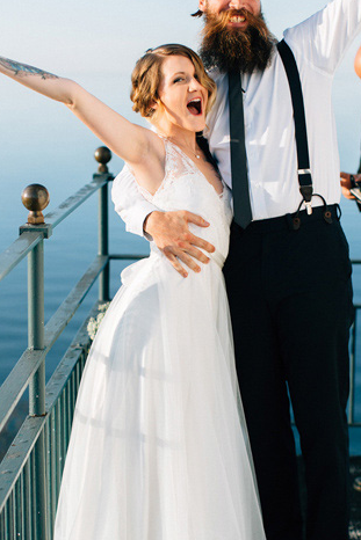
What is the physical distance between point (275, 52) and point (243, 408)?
3.51ft

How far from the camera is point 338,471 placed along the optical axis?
7.63 ft

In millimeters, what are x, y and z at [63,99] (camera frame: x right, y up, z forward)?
(-300, 438, 2036)

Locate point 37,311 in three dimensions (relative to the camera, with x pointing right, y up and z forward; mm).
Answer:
(-356, -103, 1986)

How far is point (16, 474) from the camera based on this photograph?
5.69ft

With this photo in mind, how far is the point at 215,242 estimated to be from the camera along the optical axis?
7.29 ft

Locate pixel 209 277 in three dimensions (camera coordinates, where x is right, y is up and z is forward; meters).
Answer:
(0.08, -0.02, 2.21)

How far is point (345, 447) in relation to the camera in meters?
2.37

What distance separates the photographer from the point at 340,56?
7.77 feet

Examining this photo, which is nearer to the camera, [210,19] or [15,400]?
[15,400]

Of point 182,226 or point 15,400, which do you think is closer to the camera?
point 15,400

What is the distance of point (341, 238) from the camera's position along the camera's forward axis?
2.31 m

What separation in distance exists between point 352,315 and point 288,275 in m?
0.46

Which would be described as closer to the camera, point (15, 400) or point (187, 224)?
point (15, 400)

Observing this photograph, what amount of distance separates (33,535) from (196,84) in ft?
4.23

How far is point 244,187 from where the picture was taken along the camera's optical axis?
2242mm

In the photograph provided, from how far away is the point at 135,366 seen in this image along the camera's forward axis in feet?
6.99

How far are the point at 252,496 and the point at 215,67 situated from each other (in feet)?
4.18

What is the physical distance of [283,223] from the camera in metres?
2.24

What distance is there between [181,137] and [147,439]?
88cm

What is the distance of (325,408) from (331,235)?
499 mm
